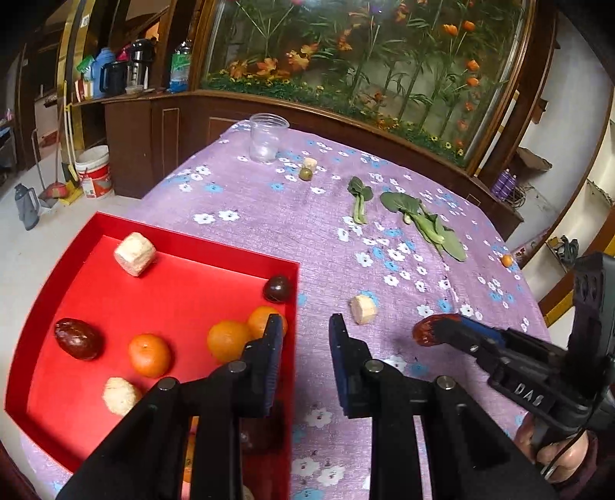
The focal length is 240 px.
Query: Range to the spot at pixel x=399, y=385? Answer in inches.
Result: ~2.6 in
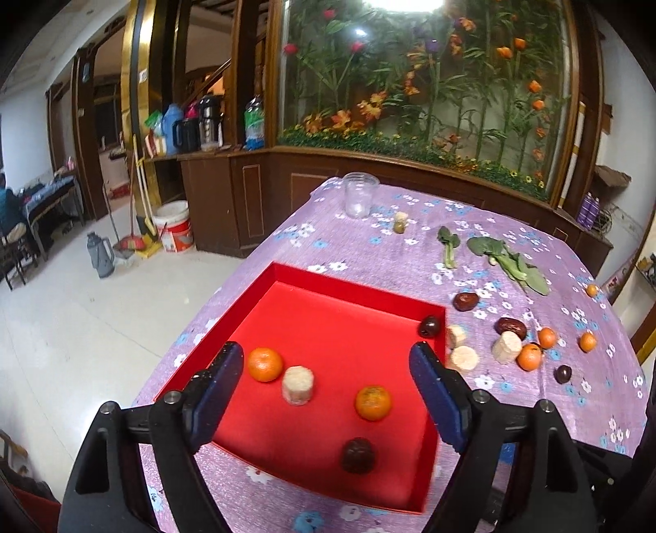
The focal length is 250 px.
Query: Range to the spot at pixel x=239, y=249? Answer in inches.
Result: ~63.8 in
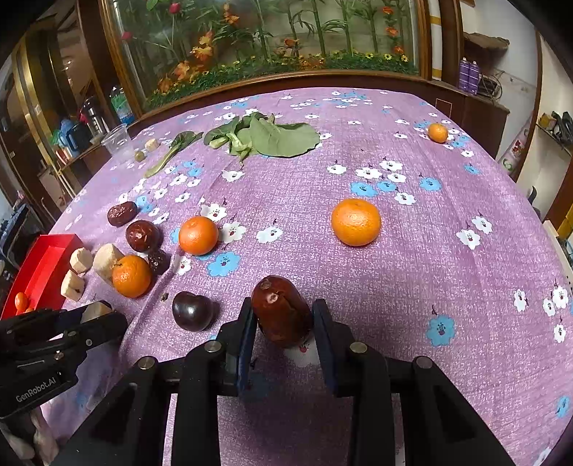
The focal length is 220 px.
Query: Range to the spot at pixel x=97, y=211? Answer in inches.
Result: ~10.9 in
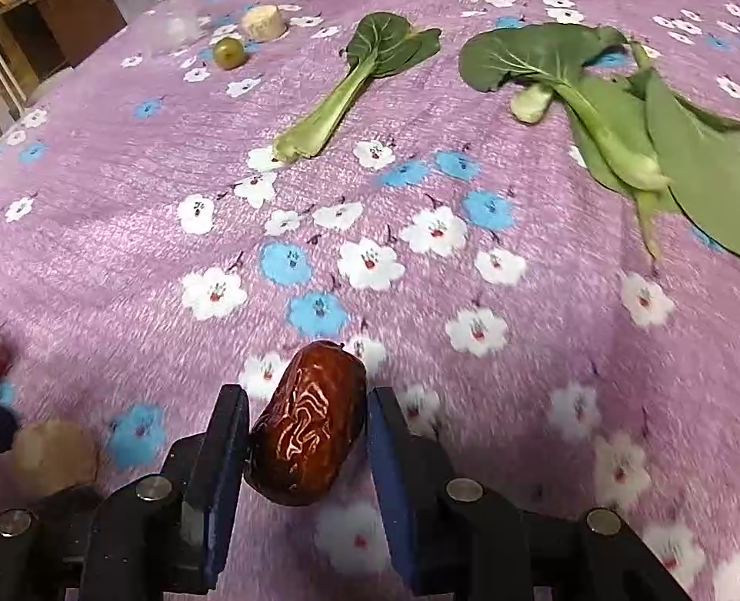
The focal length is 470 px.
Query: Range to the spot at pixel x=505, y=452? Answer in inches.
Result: ~5.2 in
